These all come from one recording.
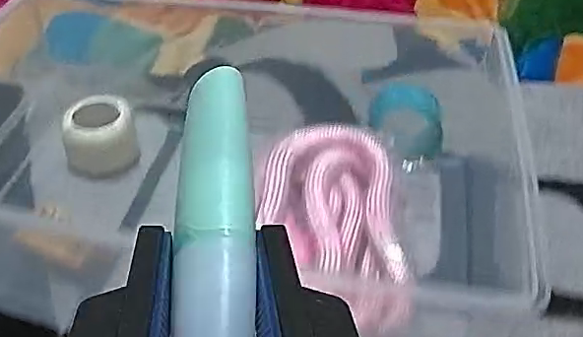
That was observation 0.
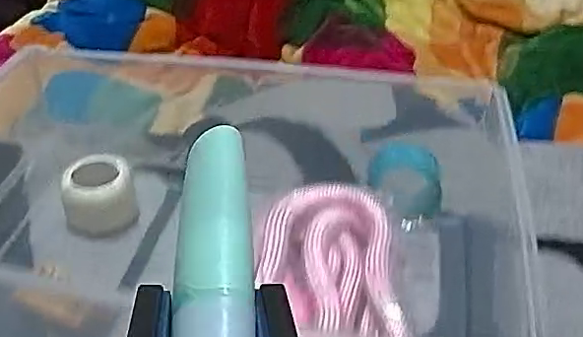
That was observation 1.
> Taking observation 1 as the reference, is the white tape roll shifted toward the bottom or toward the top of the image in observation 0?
toward the top
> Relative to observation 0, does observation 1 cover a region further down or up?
up
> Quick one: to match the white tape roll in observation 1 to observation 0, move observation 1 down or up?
up
